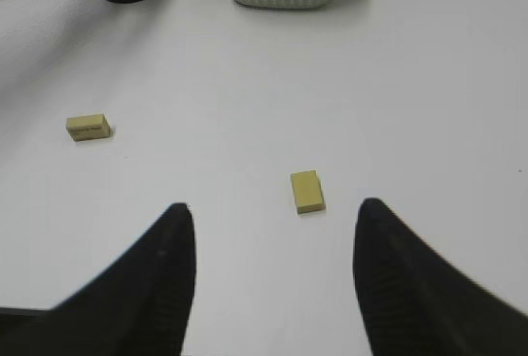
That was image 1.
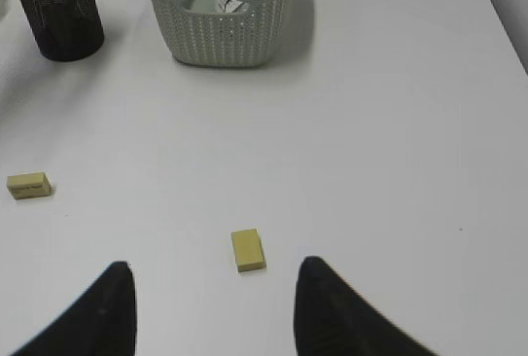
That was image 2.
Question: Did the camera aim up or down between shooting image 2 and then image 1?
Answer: Down

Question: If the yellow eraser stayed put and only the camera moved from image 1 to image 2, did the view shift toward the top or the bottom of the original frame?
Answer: The top

